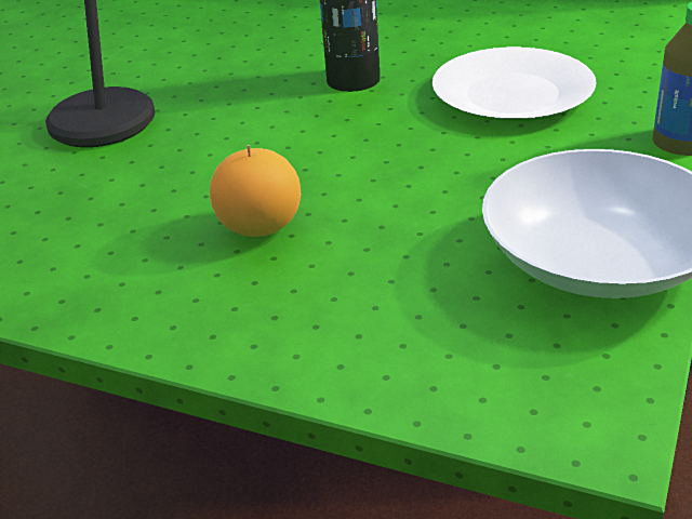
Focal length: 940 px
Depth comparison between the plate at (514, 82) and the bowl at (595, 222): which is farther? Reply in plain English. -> The plate lies farther out.
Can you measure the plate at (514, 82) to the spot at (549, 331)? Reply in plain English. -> 15.9 inches or so.
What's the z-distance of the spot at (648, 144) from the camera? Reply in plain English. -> About 35.1 inches from the camera.
